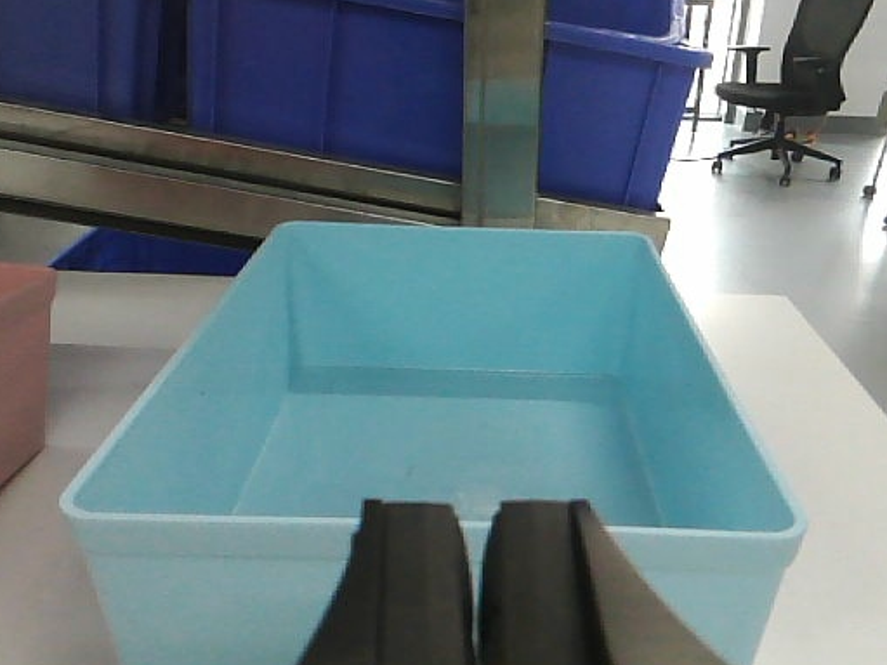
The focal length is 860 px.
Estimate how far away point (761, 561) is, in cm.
28.1
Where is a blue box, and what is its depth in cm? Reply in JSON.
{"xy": [177, 599], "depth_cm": 28.9}
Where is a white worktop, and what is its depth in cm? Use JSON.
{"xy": [870, 547], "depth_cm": 44.1}
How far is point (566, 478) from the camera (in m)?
0.478
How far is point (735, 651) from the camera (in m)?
0.303
